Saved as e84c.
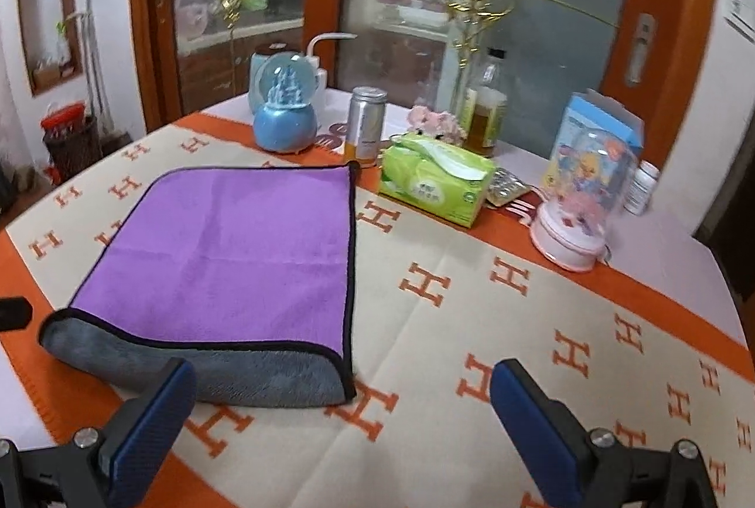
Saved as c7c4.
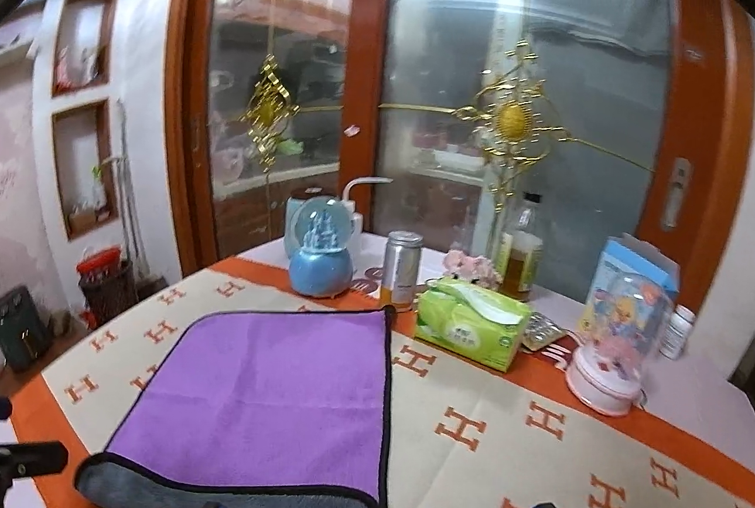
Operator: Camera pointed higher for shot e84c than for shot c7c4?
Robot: no
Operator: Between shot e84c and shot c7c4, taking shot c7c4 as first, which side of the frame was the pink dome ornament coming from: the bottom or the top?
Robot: the bottom
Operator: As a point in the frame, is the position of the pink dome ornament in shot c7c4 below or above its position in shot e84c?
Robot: below
